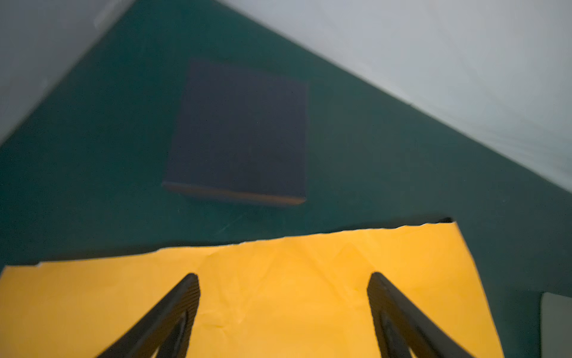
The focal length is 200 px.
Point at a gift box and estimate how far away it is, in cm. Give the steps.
Position in the image: (238, 130)
Opposite edges: (176, 124), (306, 146)
Size in pixels = √((306 - 176)² + (146 - 124)²) = 132 px
Real size ≈ 13.1 cm
Distance = focal length · real size / size in pixels = 200 · 13.1 / 132 = 19.8 cm
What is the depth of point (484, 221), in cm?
34.0
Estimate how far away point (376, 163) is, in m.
0.32
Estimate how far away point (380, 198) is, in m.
0.30
